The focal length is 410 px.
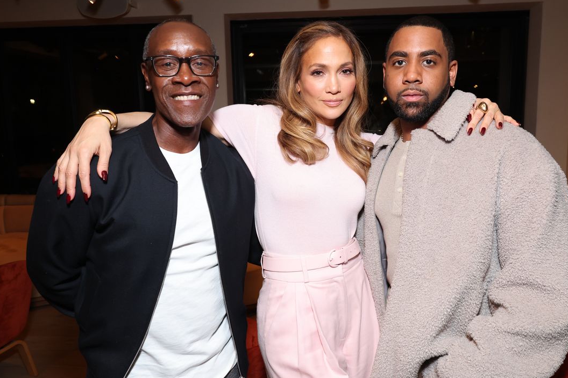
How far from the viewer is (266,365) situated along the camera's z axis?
1451mm

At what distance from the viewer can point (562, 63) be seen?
359cm

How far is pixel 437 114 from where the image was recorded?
1240 millimetres

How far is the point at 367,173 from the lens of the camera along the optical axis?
153cm

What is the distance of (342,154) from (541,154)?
0.67 m

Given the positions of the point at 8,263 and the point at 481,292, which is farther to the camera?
the point at 8,263

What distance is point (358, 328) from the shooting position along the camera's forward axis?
140 cm

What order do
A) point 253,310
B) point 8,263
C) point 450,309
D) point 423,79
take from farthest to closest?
point 253,310 → point 8,263 → point 423,79 → point 450,309

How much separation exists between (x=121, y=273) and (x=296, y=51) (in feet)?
3.40

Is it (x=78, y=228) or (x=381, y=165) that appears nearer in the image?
(x=78, y=228)

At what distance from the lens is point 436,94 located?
4.21 ft

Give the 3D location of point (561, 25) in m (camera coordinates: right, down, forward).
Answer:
(2.51, -1.48, 3.56)

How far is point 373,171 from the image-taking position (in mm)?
1469

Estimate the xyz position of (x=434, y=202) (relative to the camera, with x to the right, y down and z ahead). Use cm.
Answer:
(42, 4, 112)

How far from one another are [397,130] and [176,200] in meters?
0.83

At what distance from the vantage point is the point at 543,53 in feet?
11.9

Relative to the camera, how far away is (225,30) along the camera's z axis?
3.97 meters

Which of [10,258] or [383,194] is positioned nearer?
[383,194]

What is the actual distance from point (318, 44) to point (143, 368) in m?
1.22

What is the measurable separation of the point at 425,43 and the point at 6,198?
4712mm

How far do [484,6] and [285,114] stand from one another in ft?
10.5

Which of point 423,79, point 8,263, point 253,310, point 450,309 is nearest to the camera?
point 450,309

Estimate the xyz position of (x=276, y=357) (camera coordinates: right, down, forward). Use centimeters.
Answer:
(-2, 56, 138)
